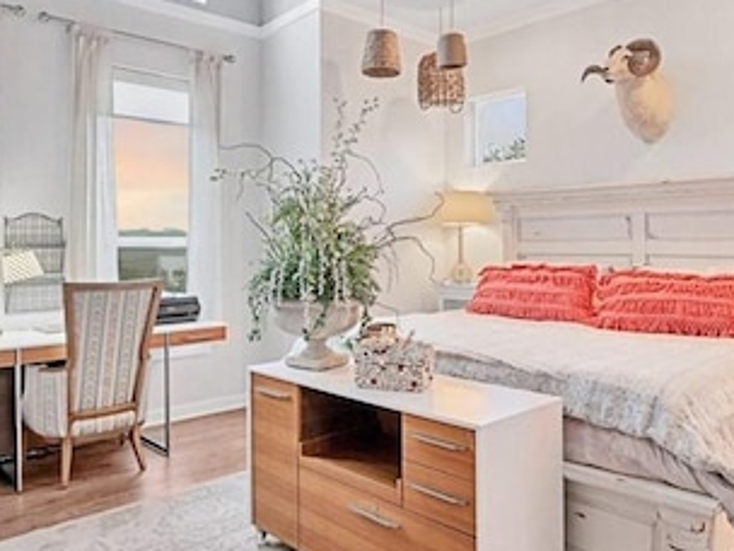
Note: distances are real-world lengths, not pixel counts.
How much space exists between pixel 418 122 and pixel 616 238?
5.93 feet

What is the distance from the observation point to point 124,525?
2852mm

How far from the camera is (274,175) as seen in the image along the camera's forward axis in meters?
4.88

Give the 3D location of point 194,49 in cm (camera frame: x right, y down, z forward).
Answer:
(-126, -165, 454)

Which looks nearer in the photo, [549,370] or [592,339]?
[549,370]

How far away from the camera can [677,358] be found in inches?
96.5

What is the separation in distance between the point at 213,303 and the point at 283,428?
2.42 m

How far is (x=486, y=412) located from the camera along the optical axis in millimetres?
1956

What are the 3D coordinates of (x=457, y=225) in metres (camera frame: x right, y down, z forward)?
(0.71, -0.41, 5.06)

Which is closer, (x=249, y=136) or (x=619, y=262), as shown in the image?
(x=619, y=262)

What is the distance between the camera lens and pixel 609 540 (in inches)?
82.8

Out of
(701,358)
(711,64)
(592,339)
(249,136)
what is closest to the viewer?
(701,358)

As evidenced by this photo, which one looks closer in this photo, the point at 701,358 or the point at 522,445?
the point at 522,445

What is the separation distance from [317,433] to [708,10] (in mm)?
3374

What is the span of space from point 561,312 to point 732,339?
860 mm

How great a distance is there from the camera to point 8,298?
3.76 metres

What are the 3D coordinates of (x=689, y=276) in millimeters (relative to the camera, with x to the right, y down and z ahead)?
(1648, -6, 3324)

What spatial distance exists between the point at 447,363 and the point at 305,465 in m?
0.72

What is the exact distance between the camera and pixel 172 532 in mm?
2785

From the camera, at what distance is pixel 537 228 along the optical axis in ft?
15.1

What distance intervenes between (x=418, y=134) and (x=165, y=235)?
211 cm

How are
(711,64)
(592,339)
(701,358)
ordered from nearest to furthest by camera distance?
(701,358) < (592,339) < (711,64)

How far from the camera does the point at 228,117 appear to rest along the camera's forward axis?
15.8ft
